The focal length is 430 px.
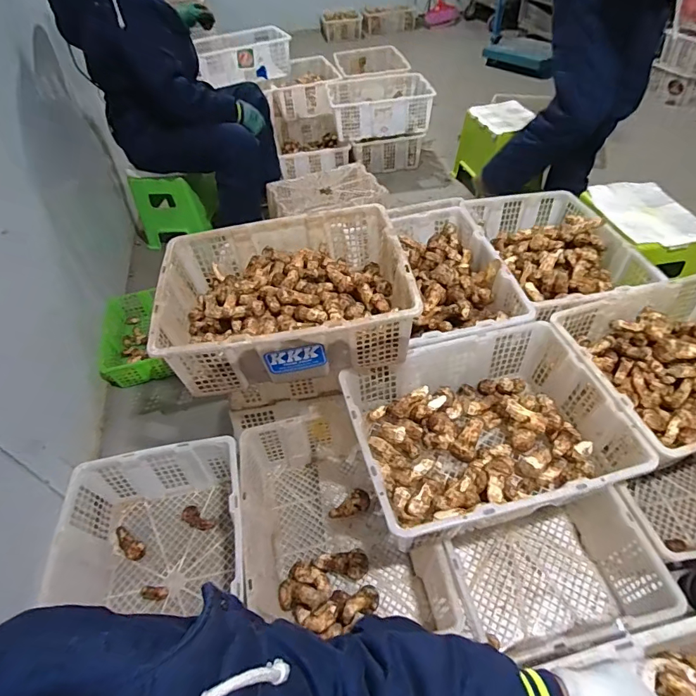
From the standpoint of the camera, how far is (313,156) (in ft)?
7.296

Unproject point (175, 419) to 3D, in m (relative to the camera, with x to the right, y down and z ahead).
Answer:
(-0.507, 0.210, 1.274)

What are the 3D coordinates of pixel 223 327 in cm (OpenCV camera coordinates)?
(-24.7, -4.1, 85.9)

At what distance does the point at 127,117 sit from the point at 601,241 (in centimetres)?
156.0

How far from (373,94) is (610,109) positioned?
4.224 ft

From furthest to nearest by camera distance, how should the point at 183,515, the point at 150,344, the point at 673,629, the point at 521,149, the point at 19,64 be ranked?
the point at 521,149 → the point at 19,64 → the point at 183,515 → the point at 150,344 → the point at 673,629

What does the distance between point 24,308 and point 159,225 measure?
33.95 inches

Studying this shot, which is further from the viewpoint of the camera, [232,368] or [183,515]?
[183,515]

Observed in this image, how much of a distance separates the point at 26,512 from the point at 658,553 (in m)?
1.171

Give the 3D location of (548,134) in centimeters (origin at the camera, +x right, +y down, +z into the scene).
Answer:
(73.3, -77.9, 158.3)

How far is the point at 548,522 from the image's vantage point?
98.4 centimetres

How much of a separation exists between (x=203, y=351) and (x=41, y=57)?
137.2 cm

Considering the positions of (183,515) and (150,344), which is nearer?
(150,344)

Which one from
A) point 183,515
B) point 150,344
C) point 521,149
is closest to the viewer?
point 150,344

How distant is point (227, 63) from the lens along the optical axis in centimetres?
241.2

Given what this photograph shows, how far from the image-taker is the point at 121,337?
1480mm

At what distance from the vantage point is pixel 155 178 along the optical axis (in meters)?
1.690

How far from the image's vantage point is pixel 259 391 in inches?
40.43

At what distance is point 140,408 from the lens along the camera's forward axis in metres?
1.292

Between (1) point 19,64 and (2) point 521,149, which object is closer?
(1) point 19,64

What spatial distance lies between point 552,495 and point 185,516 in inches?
31.64

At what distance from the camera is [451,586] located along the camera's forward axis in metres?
0.767

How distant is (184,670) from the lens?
19.0cm
